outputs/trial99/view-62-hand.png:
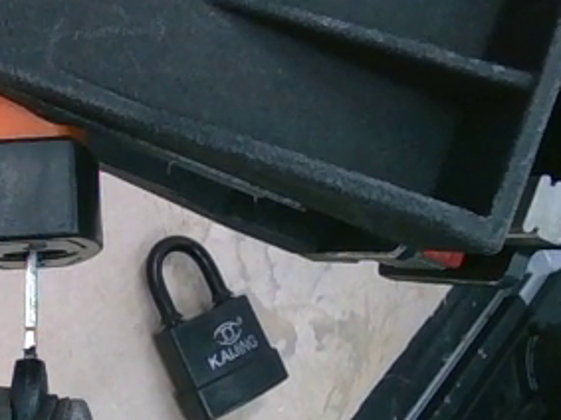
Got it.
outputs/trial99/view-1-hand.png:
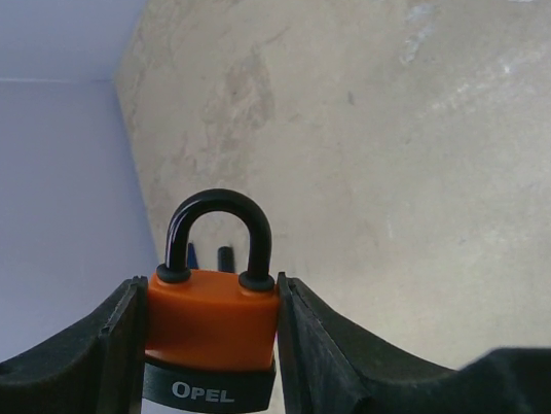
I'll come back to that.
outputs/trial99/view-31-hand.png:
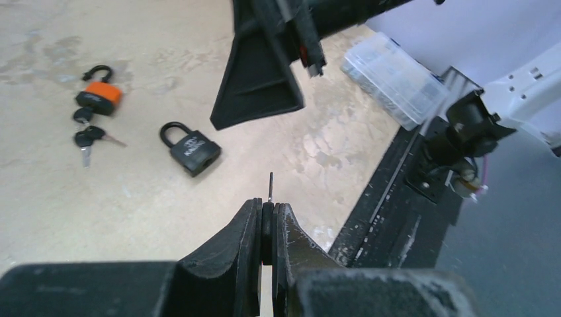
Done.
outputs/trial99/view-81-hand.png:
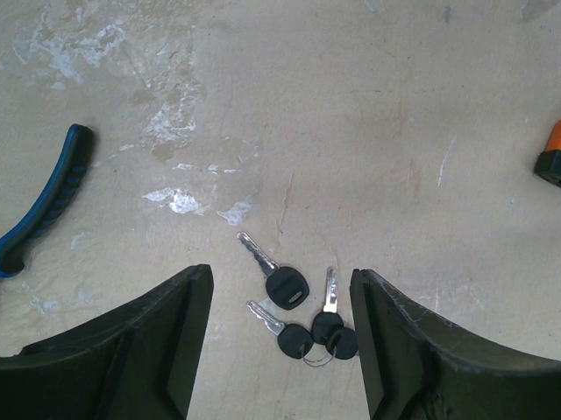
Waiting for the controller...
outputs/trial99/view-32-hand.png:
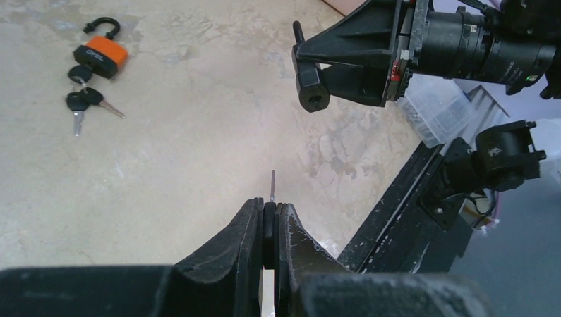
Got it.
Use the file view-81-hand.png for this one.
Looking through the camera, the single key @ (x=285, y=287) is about 10.1 inches away.
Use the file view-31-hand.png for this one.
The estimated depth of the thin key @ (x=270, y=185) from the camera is 16.9 inches.
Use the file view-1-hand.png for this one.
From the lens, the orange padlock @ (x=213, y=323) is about 5.2 inches away.
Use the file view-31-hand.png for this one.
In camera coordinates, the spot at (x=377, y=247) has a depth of 16.9 inches.
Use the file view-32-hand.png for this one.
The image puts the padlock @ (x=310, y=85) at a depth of 10.6 inches.
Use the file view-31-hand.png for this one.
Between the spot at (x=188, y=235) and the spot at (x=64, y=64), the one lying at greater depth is the spot at (x=64, y=64).
